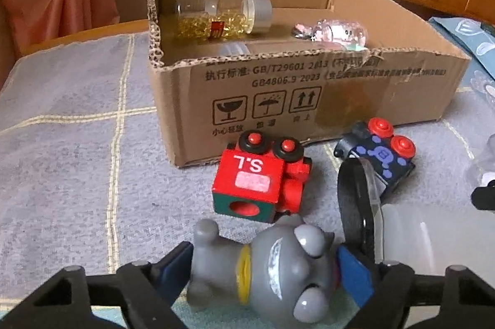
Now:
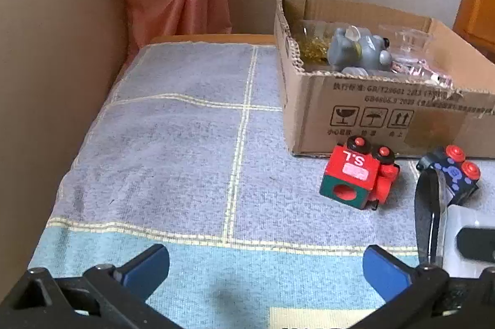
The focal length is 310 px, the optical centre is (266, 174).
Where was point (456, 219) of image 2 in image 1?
[395, 225]
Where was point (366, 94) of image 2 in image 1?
[252, 78]
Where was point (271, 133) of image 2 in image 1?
[149, 143]
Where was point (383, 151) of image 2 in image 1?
[287, 146]
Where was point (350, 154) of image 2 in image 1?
[243, 159]
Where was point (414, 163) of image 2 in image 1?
[331, 146]
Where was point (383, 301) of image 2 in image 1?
out of view
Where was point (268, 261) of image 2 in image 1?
hidden
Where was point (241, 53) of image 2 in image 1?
[115, 47]
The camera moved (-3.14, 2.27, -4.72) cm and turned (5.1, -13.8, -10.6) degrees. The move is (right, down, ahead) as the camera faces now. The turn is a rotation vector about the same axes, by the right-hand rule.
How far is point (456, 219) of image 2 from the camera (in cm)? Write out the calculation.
In image 1: (395, 225)
Lens distortion: too large to triangulate
Depth by eye ≈ 16.9 cm
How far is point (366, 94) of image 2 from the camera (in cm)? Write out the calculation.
In image 1: (252, 78)
Lens distortion: too large to triangulate
Depth by eye ≈ 20.7 cm
